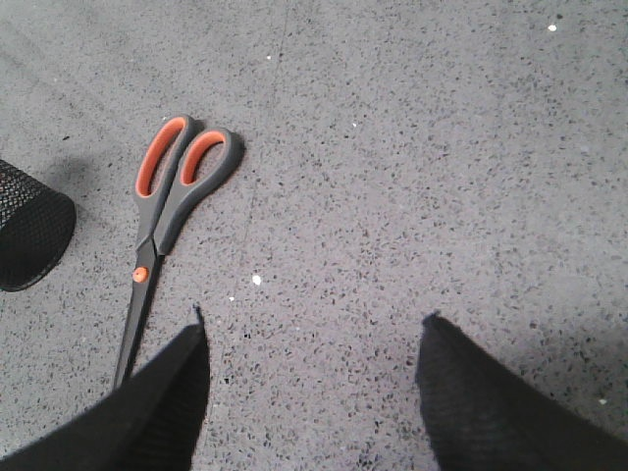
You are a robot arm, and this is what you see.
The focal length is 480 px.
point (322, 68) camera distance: 33.1 cm
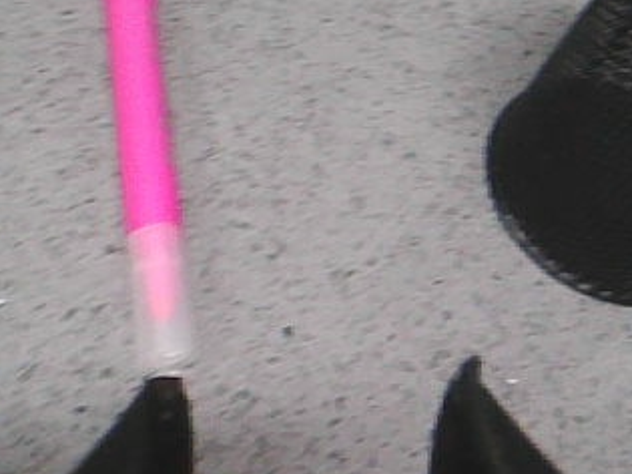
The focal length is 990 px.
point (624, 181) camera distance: 26.5 cm
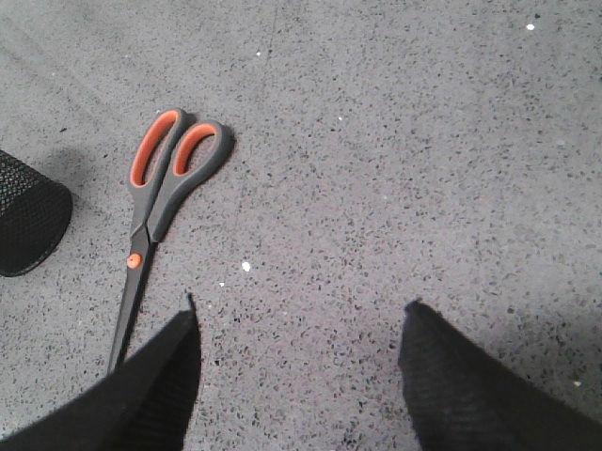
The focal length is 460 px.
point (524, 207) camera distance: 22.5 cm
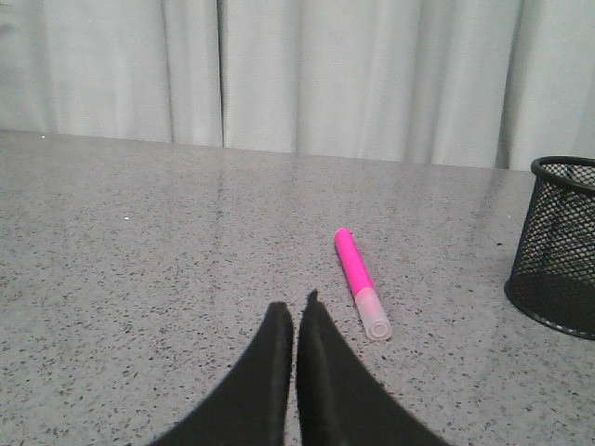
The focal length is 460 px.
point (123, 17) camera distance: 59.7 cm
